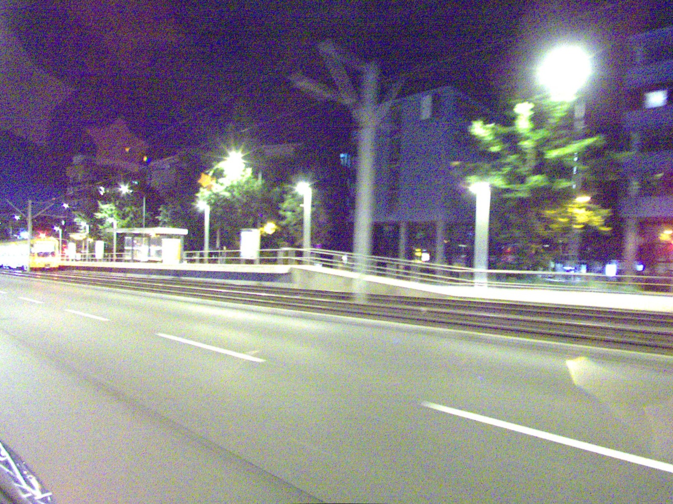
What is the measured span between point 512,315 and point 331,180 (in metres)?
62.3

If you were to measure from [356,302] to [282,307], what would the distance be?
321 cm

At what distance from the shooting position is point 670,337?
286 inches

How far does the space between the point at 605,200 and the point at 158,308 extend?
5052cm

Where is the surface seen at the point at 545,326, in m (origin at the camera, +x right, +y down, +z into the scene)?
(4.33, 1.51, 8.63)

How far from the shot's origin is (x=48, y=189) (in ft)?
105

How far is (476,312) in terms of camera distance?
11326 millimetres

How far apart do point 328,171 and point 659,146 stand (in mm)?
45838

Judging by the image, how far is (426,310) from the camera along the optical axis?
476 inches

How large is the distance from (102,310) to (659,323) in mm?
14219

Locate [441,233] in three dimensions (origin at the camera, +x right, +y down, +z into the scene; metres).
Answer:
(11.45, -1.99, 45.54)

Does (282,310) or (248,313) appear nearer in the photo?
(248,313)

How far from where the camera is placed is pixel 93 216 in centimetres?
7602

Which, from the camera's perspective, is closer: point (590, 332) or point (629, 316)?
point (590, 332)

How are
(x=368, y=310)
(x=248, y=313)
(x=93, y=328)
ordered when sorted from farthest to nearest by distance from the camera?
(x=368, y=310) > (x=248, y=313) > (x=93, y=328)

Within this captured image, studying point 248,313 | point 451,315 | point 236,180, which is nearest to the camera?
point 451,315

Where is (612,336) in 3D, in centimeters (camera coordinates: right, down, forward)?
(510, 152, 769)

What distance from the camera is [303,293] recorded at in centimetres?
1874

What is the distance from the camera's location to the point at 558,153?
74.0 feet

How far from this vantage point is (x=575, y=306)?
12643 mm

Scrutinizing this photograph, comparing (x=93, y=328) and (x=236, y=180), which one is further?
(x=236, y=180)

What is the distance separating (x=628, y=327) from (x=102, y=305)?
13989 millimetres

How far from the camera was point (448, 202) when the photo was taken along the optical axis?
4556cm
